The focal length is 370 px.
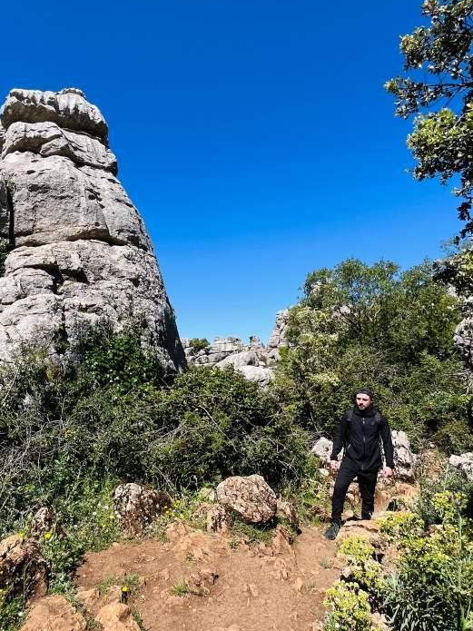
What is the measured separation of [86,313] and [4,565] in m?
6.48

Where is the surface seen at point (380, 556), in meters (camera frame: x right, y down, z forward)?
(1.79, 3.09, 5.10)

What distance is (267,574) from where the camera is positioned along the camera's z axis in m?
5.10

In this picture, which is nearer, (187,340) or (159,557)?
(159,557)

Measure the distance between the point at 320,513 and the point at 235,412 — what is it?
8.00ft

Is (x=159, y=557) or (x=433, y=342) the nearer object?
(x=159, y=557)

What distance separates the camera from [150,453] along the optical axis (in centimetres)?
708

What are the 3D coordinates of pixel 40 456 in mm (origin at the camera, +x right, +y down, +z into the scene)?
(-3554, 2531, 6298)

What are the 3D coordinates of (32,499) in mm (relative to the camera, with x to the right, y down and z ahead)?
(-3323, 2977, 5642)

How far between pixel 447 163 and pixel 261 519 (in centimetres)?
635

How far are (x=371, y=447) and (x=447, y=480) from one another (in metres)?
1.90

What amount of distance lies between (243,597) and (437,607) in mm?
2186

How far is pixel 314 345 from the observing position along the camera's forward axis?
13.3 metres

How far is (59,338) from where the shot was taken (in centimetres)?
875

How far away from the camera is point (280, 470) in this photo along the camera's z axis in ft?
26.6

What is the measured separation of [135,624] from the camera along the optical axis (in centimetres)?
382

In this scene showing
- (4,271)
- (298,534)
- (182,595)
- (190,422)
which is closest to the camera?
(182,595)

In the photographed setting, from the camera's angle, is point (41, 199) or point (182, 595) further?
point (41, 199)

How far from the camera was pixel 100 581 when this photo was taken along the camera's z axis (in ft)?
15.0

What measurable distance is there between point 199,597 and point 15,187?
40.7 feet

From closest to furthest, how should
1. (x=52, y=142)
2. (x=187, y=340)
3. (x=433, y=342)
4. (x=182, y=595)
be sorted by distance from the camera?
(x=182, y=595) < (x=52, y=142) < (x=433, y=342) < (x=187, y=340)

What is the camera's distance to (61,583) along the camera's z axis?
14.1 ft

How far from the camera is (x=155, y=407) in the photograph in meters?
8.05
